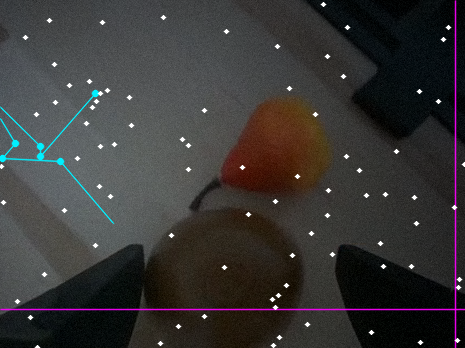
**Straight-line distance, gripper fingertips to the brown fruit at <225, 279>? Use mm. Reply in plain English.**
Roughly 14mm.

